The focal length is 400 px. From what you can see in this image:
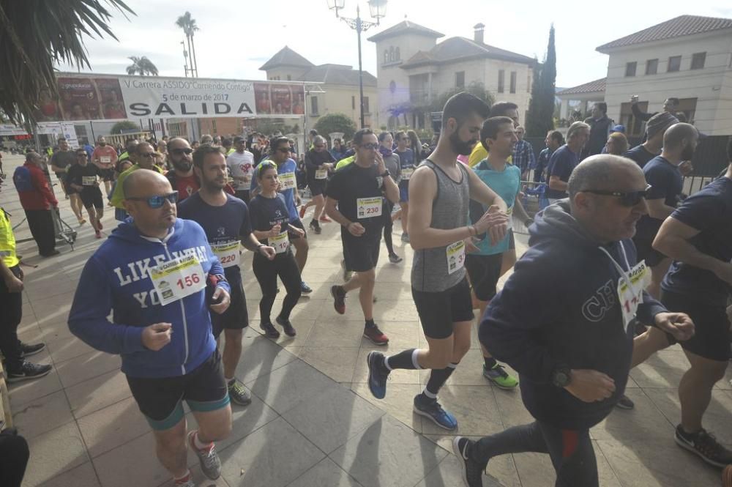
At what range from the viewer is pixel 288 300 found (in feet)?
14.5

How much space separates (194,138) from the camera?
2162 cm

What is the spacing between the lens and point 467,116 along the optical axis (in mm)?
2619

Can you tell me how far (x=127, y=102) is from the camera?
10.5 meters

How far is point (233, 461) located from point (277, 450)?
30 centimetres

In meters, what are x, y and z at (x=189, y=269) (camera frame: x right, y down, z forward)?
(-0.98, 0.14, 2.22)

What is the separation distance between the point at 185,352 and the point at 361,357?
2169mm

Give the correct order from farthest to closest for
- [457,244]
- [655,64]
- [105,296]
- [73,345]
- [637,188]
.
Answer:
1. [655,64]
2. [73,345]
3. [457,244]
4. [105,296]
5. [637,188]

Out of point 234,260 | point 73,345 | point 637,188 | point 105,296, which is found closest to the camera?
point 637,188

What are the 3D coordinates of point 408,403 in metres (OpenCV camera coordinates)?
(0.35, 1.33, 3.32)

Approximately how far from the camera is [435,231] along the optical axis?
8.25 feet

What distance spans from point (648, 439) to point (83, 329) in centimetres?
366

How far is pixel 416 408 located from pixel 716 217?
2.35 m

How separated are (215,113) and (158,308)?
11.2m

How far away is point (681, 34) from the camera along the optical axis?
29.8 metres

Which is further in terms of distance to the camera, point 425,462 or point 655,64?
point 655,64

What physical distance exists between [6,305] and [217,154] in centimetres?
268

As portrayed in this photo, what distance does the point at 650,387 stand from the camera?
11.3 feet

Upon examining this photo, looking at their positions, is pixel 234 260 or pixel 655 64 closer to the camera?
pixel 234 260

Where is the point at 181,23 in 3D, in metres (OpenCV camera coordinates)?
(-32.58, -38.84, 70.19)

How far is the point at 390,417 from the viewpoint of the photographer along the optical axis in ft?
10.3

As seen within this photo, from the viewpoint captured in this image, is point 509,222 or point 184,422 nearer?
point 184,422

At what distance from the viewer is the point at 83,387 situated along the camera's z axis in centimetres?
378
